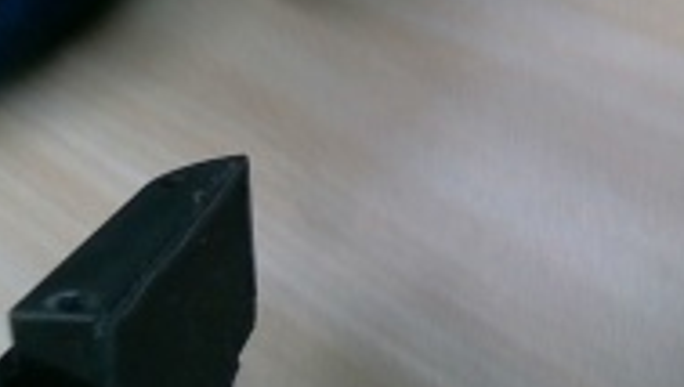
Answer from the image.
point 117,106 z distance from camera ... 0.149m
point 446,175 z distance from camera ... 0.131m
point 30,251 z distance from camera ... 0.140m
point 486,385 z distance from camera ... 0.117m
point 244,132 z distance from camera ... 0.142m
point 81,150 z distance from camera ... 0.146m
